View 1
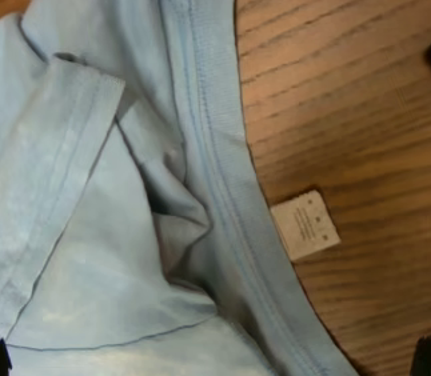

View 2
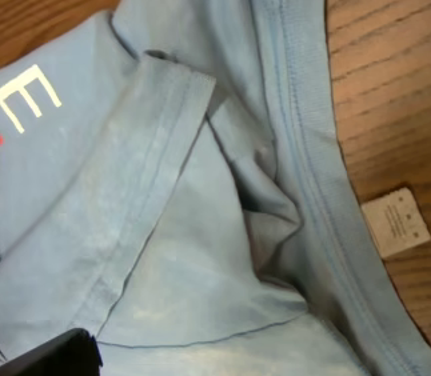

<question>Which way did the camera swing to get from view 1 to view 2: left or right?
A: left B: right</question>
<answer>A: left</answer>
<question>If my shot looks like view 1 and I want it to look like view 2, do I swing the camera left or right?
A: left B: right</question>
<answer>A: left</answer>
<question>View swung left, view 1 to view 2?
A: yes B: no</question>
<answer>A: yes</answer>
